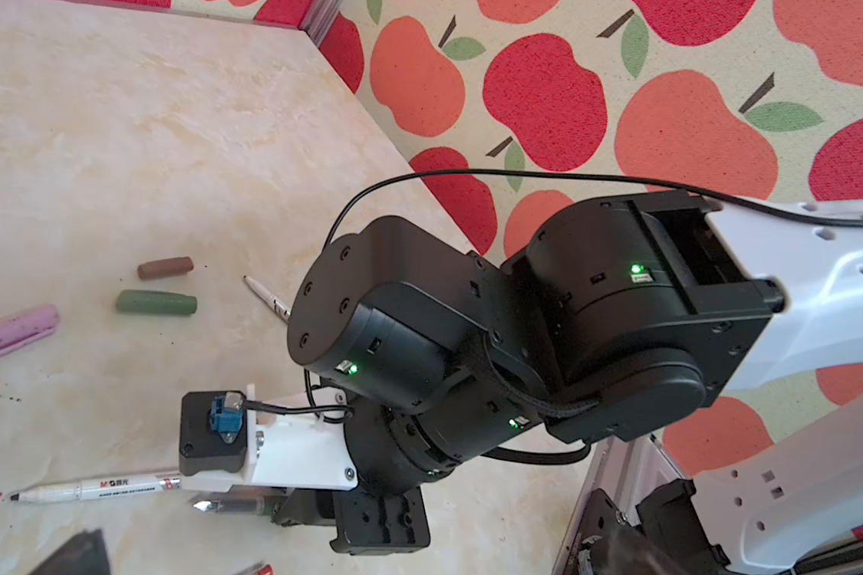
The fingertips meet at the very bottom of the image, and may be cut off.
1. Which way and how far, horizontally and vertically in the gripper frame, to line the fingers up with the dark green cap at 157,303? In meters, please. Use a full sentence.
To line the gripper up with the dark green cap at 157,303 in its own frame, it should move 0.143 m left and 0.110 m down.
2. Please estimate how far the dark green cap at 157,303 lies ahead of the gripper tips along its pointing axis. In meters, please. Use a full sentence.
To be level with the dark green cap at 157,303, the gripper must still advance 0.270 m.
